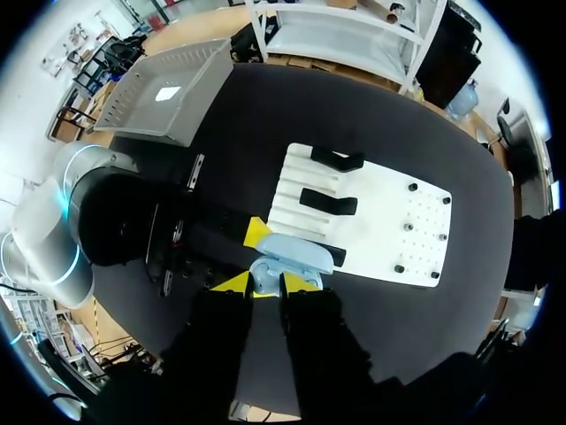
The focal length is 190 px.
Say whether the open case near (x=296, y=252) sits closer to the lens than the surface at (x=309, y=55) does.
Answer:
yes
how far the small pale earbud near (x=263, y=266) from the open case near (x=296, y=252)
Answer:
roughly 3 centimeters
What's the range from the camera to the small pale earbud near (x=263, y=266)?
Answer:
roughly 12 centimeters
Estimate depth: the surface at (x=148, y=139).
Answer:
roughly 30 centimeters
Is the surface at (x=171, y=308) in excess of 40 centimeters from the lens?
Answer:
no
